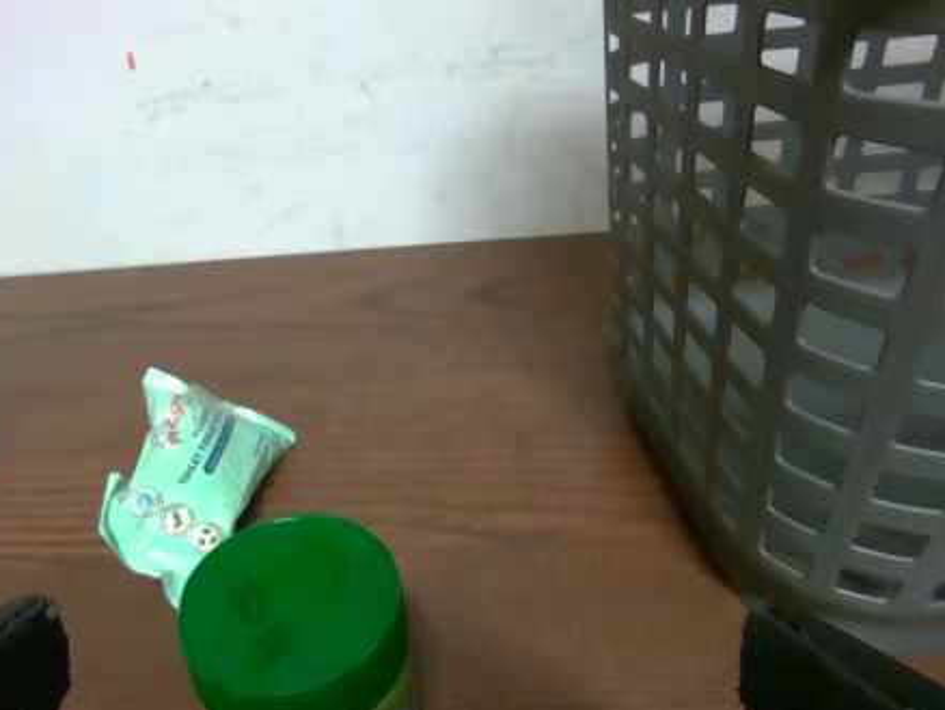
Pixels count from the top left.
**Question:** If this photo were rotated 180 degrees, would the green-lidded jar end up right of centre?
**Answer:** yes

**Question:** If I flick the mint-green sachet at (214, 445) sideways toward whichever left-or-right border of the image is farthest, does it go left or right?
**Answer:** right

